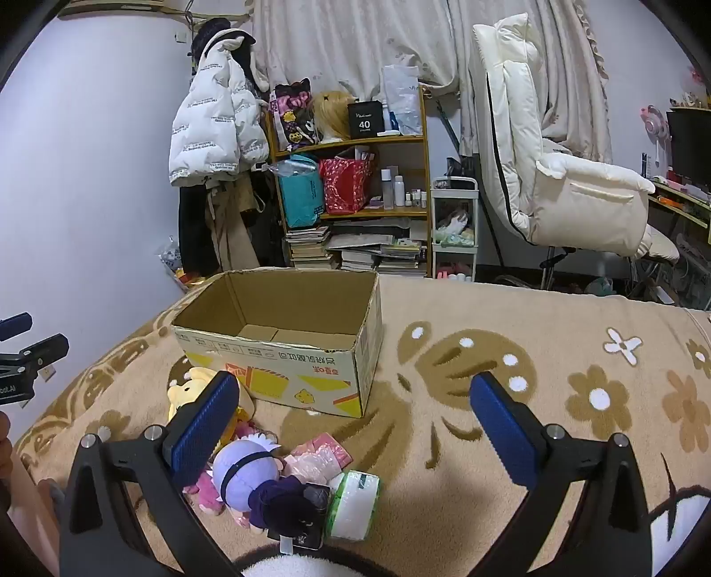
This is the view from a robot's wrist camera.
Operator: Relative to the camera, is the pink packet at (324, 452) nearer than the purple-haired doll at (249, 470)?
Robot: No.
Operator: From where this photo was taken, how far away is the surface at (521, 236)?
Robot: 0.696 meters.
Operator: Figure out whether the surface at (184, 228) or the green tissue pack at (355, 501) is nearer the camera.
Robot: The green tissue pack at (355, 501).
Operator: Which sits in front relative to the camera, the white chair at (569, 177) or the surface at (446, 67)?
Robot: The white chair at (569, 177).
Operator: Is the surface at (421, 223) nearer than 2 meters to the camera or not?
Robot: Yes.
